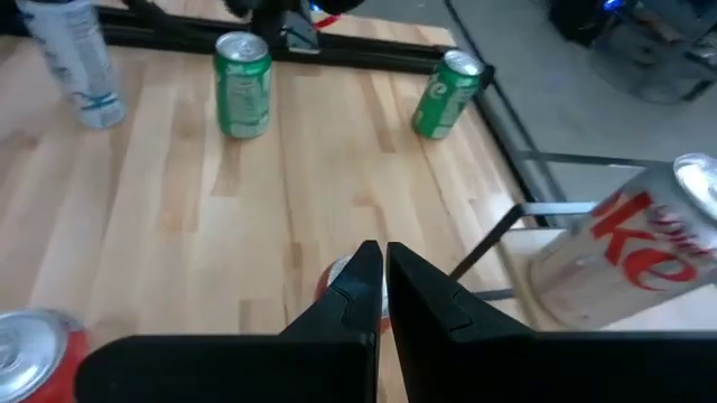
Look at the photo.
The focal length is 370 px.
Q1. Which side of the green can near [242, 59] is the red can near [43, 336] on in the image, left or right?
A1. Left

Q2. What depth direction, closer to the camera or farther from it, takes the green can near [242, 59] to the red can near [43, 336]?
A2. Closer

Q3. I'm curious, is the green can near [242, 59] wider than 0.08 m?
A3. No

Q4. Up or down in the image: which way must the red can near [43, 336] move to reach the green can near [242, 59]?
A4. Up

